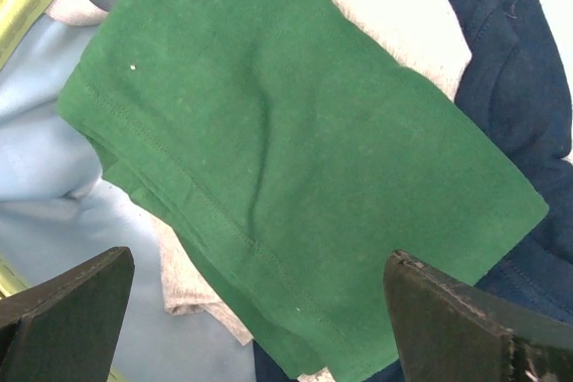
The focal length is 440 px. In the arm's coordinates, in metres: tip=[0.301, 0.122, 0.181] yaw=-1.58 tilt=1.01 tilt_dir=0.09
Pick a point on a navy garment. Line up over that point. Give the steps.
Navy garment: pixel (557, 275)
Where the gripper would land: (282, 258)
Gap right in the picture ≈ 0.150 m
Gap up in the picture ≈ -0.011 m
Picture right, in the arm's axes = (cos(yaw), sin(yaw)) = (cos(-1.58), sin(-1.58)) = (-0.009, -1.000)
Picture up, in the arm's axes = (-sin(yaw), cos(yaw)) = (1.000, -0.009)
Move = gap right × picture right + gap up × picture up = 0.150 × (-0.009, -1.000) + (-0.011) × (1.000, -0.009) = (-0.012, -0.150) m
Target = tip + move = (0.301, 0.122) + (-0.012, -0.150) = (0.289, -0.028) m
Length of the move = √((-0.012)² + (-0.150)²) = 0.150 m
Lined up before moving (within 0.02 m)? 0.150 ≥ 0.02, so no
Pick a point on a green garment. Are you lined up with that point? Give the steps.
Green garment: pixel (295, 150)
Where the gripper would land: (282, 258)
Gap right in the picture ≈ 0.008 m
Gap up in the picture ≈ 0.058 m
Picture right, in the arm's axes = (cos(yaw), sin(yaw)) = (cos(-1.58), sin(-1.58)) = (-0.009, -1.000)
Picture up, in the arm's axes = (-sin(yaw), cos(yaw)) = (1.000, -0.009)
Move = gap right × picture right + gap up × picture up = 0.008 × (-0.009, -1.000) + 0.058 × (1.000, -0.009) = (0.058, -0.009) m
Target = tip + move = (0.301, 0.122) + (0.058, -0.009) = (0.359, 0.113) m
Length of the move = √(0.058² + (-0.009)²) = 0.059 m
Lined up (within 0.02 m)? 0.059 ≥ 0.02, so no
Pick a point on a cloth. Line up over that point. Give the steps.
Cloth: pixel (402, 13)
Where the gripper would land: (282, 258)
Gap right in the picture ≈ 0.072 m
Gap up in the picture ≈ 0.142 m
Picture right, in the arm's axes = (cos(yaw), sin(yaw)) = (cos(-1.58), sin(-1.58)) = (-0.009, -1.000)
Picture up, in the arm's axes = (-sin(yaw), cos(yaw)) = (1.000, -0.009)
Move = gap right × picture right + gap up × picture up = 0.072 × (-0.009, -1.000) + 0.142 × (1.000, -0.009) = (0.141, -0.073) m
Target = tip + move = (0.301, 0.122) + (0.141, -0.073) = (0.442, 0.049) m
Length of the move = √(0.141² + (-0.073)²) = 0.159 m
Lined up before moving (within 0.02 m)? 0.159 ≥ 0.02, so no
